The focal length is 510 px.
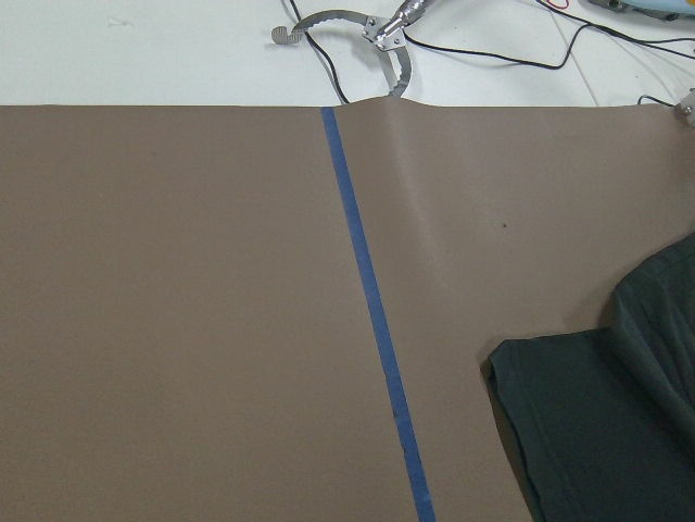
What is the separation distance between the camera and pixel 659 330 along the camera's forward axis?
37.7cm

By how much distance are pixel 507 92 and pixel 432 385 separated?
43.9 cm

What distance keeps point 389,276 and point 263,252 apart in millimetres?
86

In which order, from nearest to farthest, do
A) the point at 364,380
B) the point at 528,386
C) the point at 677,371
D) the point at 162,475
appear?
1. the point at 162,475
2. the point at 364,380
3. the point at 528,386
4. the point at 677,371

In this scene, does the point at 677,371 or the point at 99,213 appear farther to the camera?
the point at 677,371

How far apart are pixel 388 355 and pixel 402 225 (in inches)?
3.81

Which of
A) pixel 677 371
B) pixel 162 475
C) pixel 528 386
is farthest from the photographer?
pixel 677 371

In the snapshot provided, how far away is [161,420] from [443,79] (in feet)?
1.621

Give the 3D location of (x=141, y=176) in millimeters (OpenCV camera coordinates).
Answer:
(-135, -57, 331)

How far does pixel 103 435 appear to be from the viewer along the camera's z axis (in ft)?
0.866

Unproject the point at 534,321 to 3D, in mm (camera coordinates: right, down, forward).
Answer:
(133, 41, 360)

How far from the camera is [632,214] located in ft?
1.408

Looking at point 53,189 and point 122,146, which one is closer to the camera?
point 53,189

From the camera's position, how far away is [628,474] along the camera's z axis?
32.6 cm

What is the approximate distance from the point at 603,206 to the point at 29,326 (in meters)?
0.425

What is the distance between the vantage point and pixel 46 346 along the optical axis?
0.275 m

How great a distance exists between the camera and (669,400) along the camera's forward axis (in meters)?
0.344

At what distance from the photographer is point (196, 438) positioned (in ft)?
0.899

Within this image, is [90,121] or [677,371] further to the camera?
[677,371]

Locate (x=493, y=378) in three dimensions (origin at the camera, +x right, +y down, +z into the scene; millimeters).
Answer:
(95, 75, 331)

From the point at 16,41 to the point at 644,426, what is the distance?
2.036 ft

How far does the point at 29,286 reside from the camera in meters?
0.286

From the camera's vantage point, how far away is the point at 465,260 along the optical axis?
36.6 centimetres
